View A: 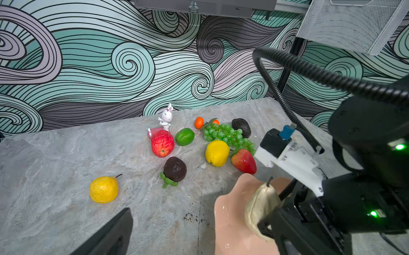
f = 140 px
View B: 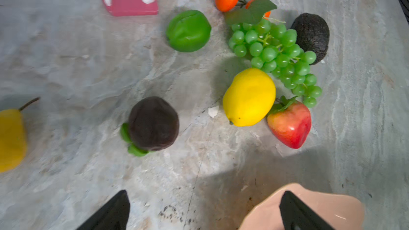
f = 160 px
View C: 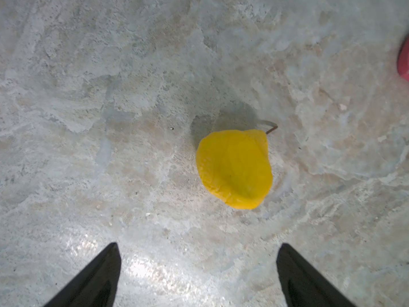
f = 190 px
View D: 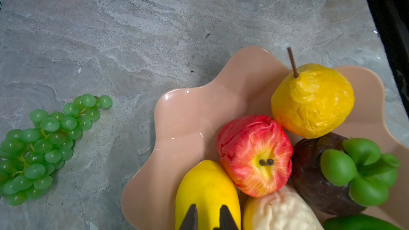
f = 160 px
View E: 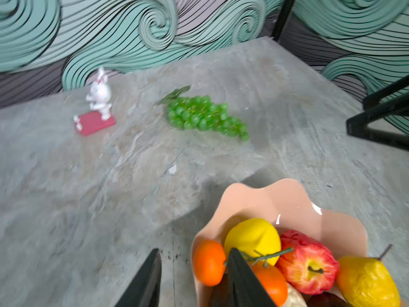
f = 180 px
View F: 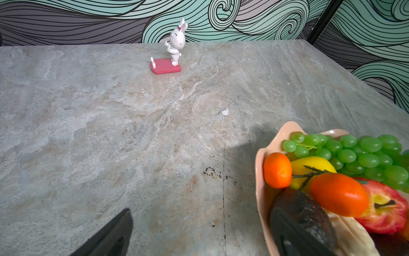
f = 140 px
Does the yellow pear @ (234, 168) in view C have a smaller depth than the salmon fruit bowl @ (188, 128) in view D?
yes
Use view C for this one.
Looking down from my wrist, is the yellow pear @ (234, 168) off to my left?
no
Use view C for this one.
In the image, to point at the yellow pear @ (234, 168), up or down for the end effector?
up
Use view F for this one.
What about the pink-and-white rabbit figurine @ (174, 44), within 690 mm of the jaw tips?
yes
